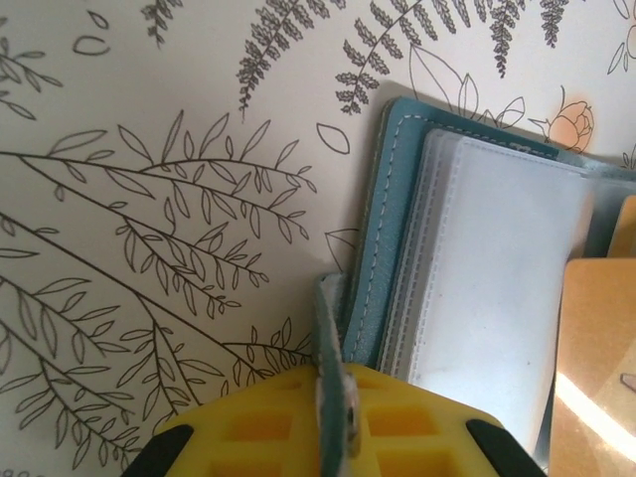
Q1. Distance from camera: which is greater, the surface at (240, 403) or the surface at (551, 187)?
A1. The surface at (551, 187)

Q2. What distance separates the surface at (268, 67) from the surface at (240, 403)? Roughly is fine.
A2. 6 cm

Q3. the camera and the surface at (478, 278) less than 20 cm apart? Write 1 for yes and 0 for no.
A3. 1

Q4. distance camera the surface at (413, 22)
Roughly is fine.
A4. 9 cm

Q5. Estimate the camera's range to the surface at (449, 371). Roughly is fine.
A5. 9 cm

